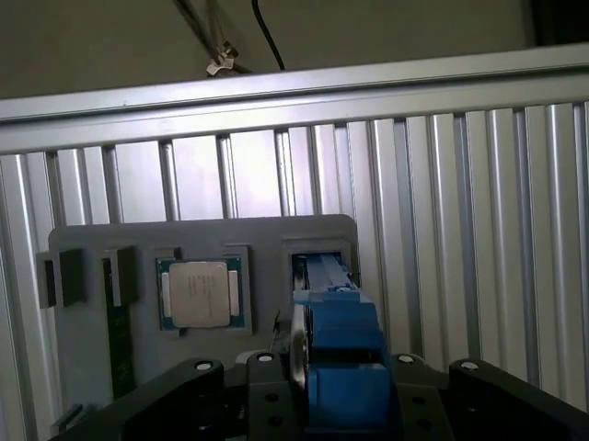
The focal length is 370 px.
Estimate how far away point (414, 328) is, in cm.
24.8
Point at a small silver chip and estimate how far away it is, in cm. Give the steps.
Pixel: (199, 284)
Edge pixels: (198, 262), (201, 327)
Size in the image = √((201 - 198)² + (327 - 262)²) = 65 px
Actual size ≈ 4.2 cm
Distance = focal length × actual size / size in the image = 370 × 4.2 / 65 = 23.9 cm
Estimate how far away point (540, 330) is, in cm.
24.7
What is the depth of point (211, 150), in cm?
24.4
